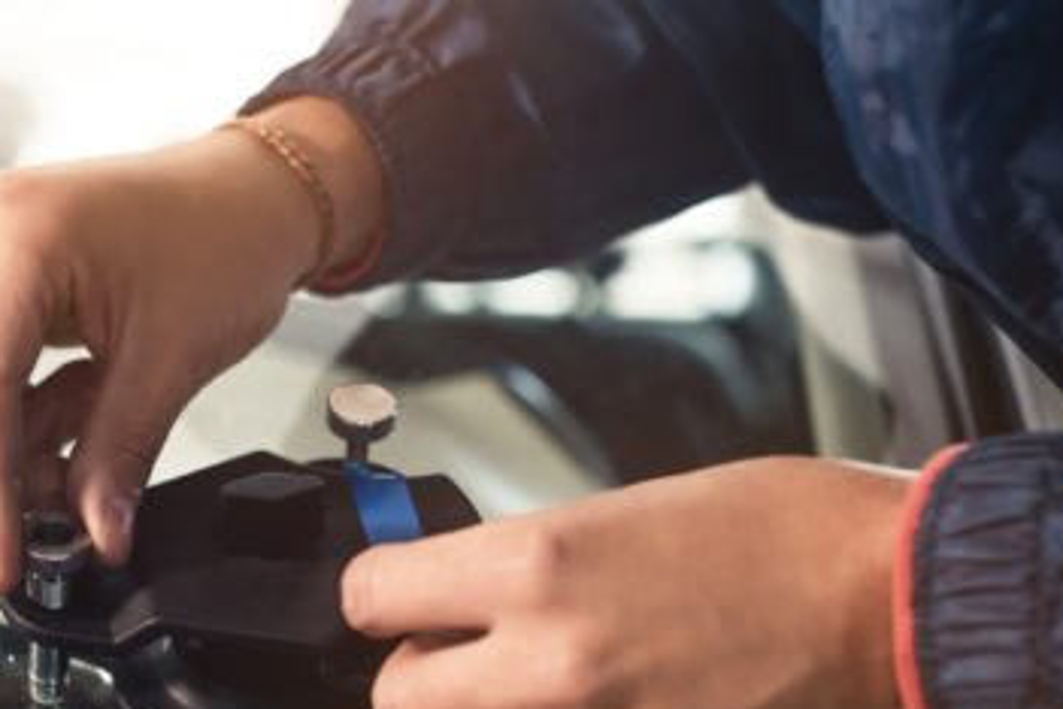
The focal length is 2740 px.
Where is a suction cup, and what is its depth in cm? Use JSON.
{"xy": [246, 704], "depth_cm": 74.4}
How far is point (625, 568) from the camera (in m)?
0.666
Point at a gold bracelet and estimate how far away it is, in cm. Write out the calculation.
Location: (304, 177)
Edges: (255, 119), (328, 265)
Size in the image = sqrt((328 - 255)^2 + (265 - 119)^2) = 163 px
Actual size: about 4.9 cm
Distance = focal length * actual size / size in the image = 2740 * 4.9 / 163 = 82.4 cm
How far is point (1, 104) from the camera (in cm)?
112.3
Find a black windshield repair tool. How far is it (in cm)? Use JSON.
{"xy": [180, 646], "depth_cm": 75.1}
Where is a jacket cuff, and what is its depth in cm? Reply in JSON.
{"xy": [982, 610], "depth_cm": 64.7}
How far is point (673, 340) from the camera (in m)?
0.997
